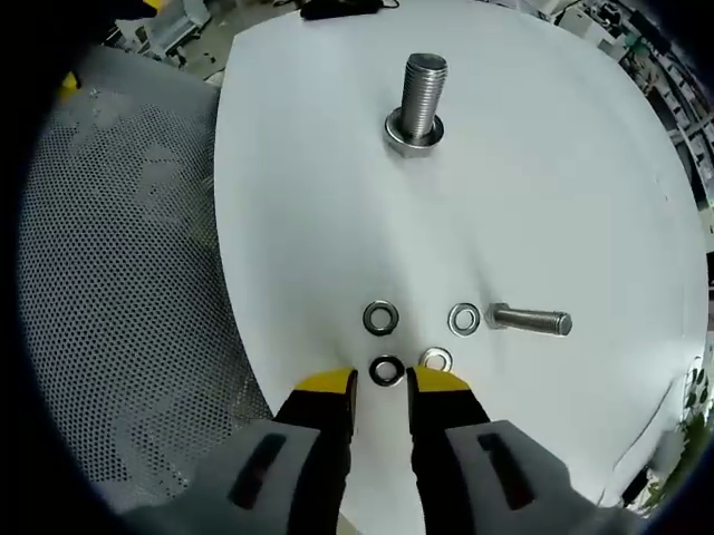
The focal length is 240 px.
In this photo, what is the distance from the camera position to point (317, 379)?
0.300ft

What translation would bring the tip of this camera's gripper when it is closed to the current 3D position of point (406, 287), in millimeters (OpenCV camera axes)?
(7, -44, 1)

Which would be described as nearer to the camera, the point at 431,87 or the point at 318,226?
the point at 431,87

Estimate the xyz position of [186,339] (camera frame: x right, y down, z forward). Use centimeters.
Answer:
(-12.7, 5.0, 11.8)

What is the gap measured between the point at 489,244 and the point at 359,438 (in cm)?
14.5

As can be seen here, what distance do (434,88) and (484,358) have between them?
5.88 inches

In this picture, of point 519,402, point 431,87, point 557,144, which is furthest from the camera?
point 557,144

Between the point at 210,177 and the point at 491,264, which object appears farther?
the point at 210,177

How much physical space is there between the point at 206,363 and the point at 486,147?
0.249m

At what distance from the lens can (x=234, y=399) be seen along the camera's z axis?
0.126 m

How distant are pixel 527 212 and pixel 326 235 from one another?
0.133 meters

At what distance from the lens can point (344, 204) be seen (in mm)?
136

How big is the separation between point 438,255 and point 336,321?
6.9 cm

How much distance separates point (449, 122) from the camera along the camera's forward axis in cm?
14.2

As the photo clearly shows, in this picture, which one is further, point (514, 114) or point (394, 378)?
point (514, 114)

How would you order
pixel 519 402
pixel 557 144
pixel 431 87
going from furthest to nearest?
1. pixel 557 144
2. pixel 519 402
3. pixel 431 87

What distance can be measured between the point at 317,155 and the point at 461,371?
16.3 centimetres

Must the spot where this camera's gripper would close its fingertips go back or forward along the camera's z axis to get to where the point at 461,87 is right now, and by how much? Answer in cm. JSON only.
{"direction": "forward", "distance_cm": 2.0}

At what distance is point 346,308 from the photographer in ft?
0.422

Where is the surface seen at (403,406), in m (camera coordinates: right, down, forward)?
(0.018, 0.083, 0.121)

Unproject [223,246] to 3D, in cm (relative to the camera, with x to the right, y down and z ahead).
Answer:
(-10.0, -1.3, 13.5)

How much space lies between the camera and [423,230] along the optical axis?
5.22 inches

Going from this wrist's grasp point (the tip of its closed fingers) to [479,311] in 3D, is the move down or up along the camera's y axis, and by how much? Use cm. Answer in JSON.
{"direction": "up", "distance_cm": 2.9}

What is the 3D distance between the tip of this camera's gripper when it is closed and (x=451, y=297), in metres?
0.050

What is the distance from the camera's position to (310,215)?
0.445ft

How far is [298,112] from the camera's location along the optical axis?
14.7 centimetres

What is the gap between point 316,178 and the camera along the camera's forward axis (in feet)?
0.455
